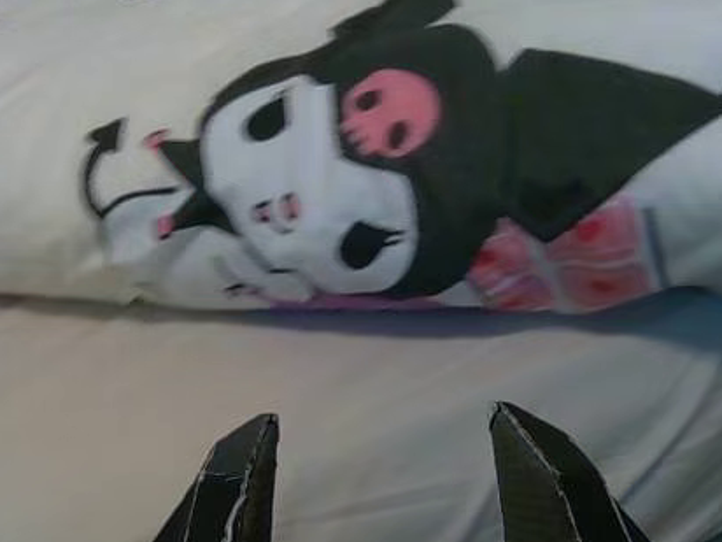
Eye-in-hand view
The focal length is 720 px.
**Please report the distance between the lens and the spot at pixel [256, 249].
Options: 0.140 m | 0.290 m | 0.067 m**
0.290 m

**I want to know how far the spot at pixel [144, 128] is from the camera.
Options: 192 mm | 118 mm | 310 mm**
310 mm

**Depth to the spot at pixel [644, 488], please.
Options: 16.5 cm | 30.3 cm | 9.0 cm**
30.3 cm

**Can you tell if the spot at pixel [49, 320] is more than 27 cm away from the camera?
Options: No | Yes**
Yes

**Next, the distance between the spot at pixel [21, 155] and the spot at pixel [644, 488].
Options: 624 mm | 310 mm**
310 mm

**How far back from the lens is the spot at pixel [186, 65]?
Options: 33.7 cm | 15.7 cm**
33.7 cm

